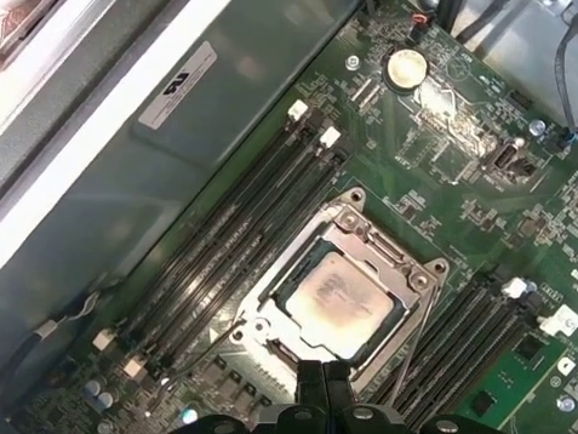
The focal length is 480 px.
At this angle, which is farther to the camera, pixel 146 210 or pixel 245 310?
pixel 245 310

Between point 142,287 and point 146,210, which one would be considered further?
point 142,287

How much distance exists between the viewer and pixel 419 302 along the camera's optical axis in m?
0.244

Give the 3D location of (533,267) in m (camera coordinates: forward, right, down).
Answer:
(0.244, 0.125, 0.026)

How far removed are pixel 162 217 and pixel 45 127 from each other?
5.62 inches

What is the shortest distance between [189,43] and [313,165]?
0.147 m

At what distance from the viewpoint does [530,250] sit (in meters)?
0.244

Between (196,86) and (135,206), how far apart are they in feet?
0.205

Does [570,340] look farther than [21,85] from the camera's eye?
No

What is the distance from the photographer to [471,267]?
24.5cm

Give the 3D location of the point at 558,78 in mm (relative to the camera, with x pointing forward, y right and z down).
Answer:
(254, 146, -75)

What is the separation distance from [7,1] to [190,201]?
15.9cm

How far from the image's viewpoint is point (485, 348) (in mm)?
242

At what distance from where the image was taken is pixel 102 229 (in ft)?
0.587

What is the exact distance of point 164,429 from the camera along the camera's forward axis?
25.2cm

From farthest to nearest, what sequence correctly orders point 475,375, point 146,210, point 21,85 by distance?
1. point 21,85
2. point 475,375
3. point 146,210

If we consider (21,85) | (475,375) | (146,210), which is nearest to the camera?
(146,210)

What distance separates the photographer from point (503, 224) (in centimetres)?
24.5

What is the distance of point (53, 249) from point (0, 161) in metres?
0.059

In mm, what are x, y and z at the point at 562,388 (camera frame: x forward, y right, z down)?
(244, 139, 87)

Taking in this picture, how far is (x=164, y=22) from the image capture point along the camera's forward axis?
10.1 cm

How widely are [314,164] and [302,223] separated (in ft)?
0.102

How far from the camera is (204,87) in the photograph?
0.157 metres
